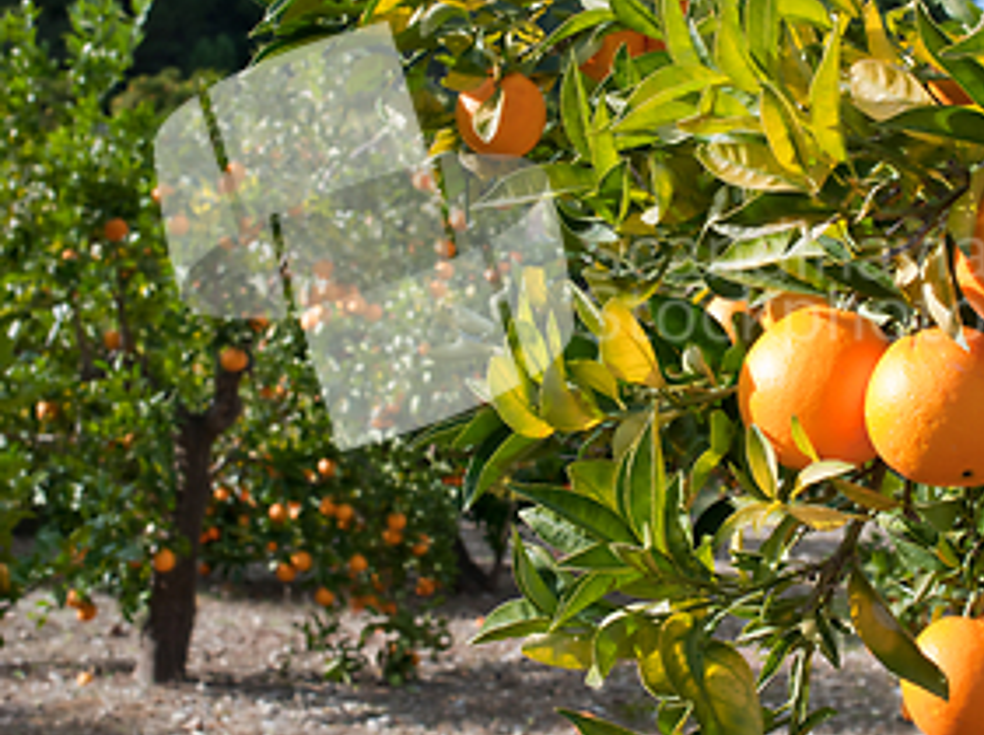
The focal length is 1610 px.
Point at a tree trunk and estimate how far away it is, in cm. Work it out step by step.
Pixel: (187, 537)
Edges: (155, 680), (218, 369)
Size in pixels = sqrt((218 - 155)^2 + (680 - 369)^2) = 317 px
True size: about 71.5 cm
Distance from the camera = focal length * true size / size in pixels = 1610 * 71.5 / 317 = 363.1 cm
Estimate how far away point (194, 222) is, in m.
3.361
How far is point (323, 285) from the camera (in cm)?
349.8
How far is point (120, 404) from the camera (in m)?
2.981
